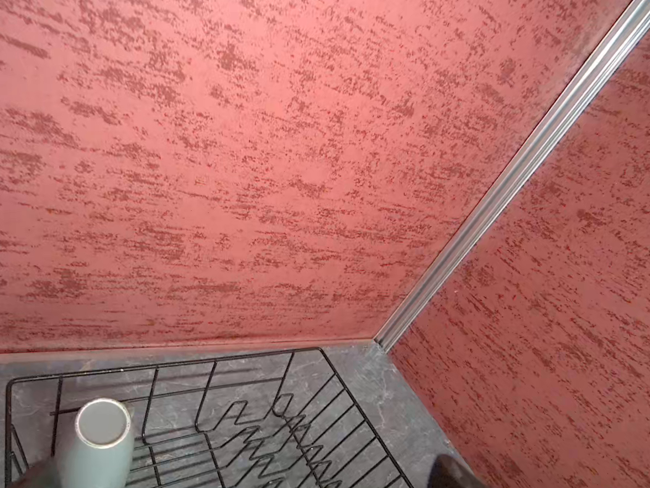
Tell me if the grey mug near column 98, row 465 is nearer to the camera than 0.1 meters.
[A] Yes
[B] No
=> [B] No
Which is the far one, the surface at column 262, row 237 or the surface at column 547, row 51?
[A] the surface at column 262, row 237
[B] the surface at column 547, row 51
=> [B] the surface at column 547, row 51
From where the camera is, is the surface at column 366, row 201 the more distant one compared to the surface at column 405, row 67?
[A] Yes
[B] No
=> [A] Yes
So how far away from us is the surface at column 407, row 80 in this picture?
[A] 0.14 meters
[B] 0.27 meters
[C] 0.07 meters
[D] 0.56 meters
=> [D] 0.56 meters
